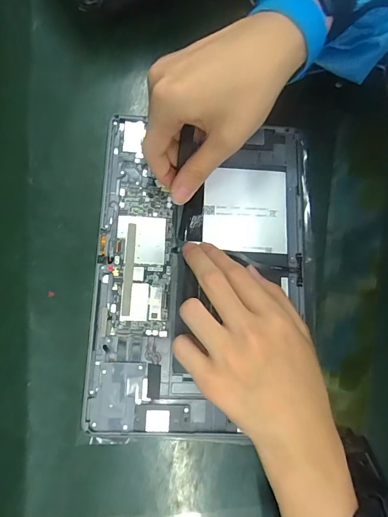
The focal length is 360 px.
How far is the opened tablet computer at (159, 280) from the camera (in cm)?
28.7
